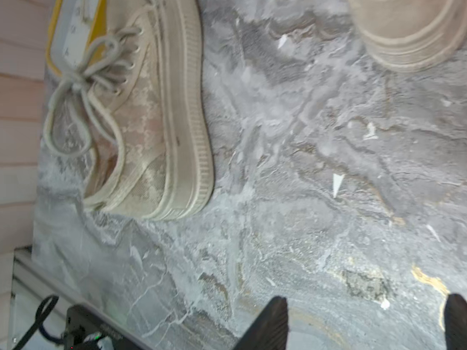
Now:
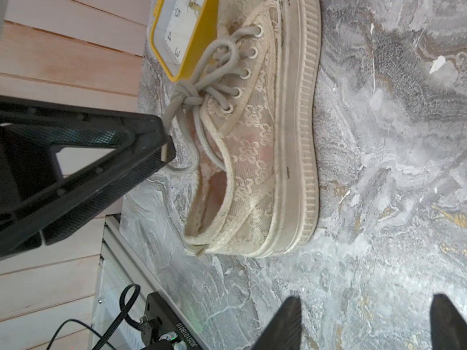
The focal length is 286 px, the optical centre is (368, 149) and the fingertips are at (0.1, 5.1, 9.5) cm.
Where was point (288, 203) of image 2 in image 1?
[181, 165]
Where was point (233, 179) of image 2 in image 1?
[123, 146]
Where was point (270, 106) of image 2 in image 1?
[155, 88]
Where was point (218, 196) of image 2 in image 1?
[113, 164]
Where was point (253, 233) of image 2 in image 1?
[148, 192]
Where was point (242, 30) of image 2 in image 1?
[123, 30]
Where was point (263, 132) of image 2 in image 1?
[150, 108]
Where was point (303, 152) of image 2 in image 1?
[194, 126]
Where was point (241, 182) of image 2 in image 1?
[131, 148]
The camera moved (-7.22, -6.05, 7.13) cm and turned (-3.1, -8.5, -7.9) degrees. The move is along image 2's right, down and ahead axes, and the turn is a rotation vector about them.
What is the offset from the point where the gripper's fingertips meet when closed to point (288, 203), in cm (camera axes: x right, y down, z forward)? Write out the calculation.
In image 1: (181, 165)
Lens distortion: small
Without the rotation = (181, 165) rotated by (3.1, 8.5, 7.9) degrees = (237, 128)
Parallax in y = 128 − 203 = -75 px
Pixels from centre = 128 − 149 = -21 px
Depth = (focal length × move down − pixels from centre × move ahead) / parallax = (286 × (-6.05) − (-21) × 7.13) / (-75) = (-1730.3 − (-149.73)) / (-75) = -1580.57 / (-75) = 21.1 cm
Right of the camera ≈ -5.8 cm
Down from the camera ≈ 3.7 cm
From the fingertips = (right, down, depth) − fingertips = (-5.8, 3.7, 21.1) − (0.1, 5.1, 9.5) = (-5.9, -1.4, 11.6) cm
Between the fingers? no
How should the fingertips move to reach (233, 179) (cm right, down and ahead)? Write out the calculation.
In image 1: (123, 146)
Lens distortion: small
Without the rotation = (123, 146) rotated by (3.1, 8.5, 7.9) degrees = (191, 104)
Parallax in y = 104 − 179 = -75 px
Pixels from centre = 104 − 149 = -45 px
Depth = (focal length × move down − pixels from centre × move ahead) / parallax = (286 × (-6.05) − (-45) × 7.13) / (-75) = (-1730.3 − (-320.85)) / (-75) = -1409.45 / (-75) = 18.8 cm
Right of the camera ≈ -8.8 cm
Down from the camera ≈ 1.8 cm
From the fingertips = (right, down, depth) − fingertips = (-8.8, 1.8, 18.8) − (0.1, 5.1, 9.5) = (-8.9, -3.3, 9.3) cm
Between the fingers? no
